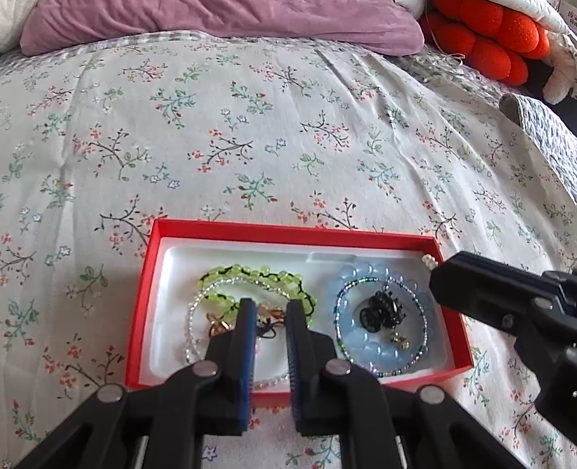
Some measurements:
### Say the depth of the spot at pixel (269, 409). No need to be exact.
16 cm

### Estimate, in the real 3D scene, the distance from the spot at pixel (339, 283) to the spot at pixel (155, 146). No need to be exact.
20 cm

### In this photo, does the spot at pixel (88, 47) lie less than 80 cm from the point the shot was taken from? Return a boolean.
True

